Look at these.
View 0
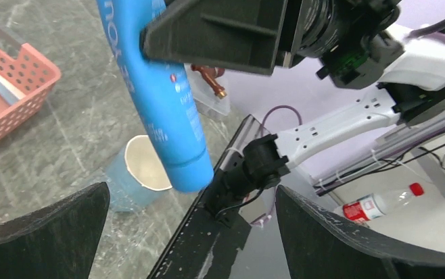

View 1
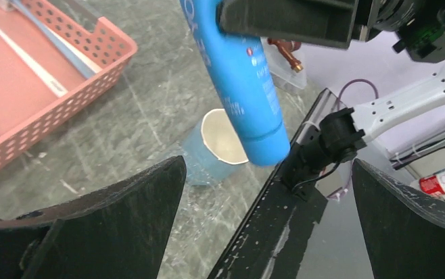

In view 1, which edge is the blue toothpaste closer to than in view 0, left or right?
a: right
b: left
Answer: a
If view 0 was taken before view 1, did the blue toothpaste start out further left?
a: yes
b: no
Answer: a
